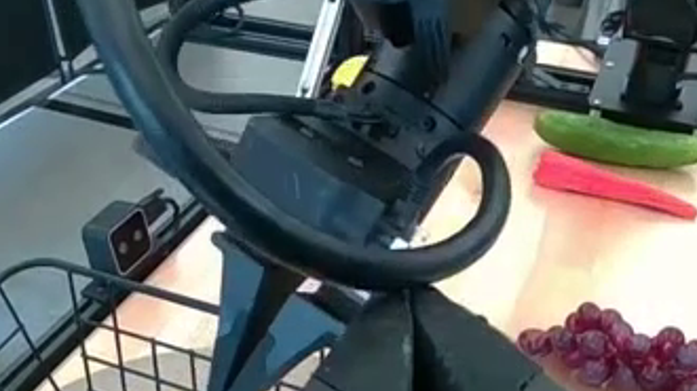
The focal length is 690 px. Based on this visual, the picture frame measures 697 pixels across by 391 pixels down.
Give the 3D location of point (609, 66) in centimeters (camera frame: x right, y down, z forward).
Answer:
(31.4, -15.5, 82.1)

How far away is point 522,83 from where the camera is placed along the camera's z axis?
2.631 feet

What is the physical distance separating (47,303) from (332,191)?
168.0 centimetres

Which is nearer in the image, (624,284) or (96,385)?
(96,385)

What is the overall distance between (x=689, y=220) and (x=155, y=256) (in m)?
0.476

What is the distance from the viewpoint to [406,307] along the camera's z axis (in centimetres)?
9.4

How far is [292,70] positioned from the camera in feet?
3.304

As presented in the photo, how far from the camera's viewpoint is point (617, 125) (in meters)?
0.702

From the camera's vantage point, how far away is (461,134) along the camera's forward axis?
24.3 cm

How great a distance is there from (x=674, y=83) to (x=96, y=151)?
6.625ft

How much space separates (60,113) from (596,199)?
2.359 metres

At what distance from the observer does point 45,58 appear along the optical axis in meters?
2.649

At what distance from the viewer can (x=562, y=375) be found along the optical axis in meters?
0.467

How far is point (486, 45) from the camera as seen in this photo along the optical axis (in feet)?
0.863

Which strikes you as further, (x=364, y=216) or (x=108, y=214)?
(x=108, y=214)

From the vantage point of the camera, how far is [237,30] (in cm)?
96.0

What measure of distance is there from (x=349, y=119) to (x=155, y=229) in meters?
0.359

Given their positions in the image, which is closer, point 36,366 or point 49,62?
point 36,366

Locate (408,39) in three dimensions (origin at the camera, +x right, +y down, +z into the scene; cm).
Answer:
(2.2, -5.7, 24.8)

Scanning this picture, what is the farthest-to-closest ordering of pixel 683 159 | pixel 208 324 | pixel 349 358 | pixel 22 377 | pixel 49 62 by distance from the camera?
1. pixel 49 62
2. pixel 683 159
3. pixel 208 324
4. pixel 22 377
5. pixel 349 358

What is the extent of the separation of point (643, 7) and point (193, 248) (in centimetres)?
50.6

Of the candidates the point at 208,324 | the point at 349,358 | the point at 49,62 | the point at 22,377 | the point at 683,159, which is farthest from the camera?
the point at 49,62

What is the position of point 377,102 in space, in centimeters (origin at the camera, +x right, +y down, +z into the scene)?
(1.1, -3.5, 25.8)
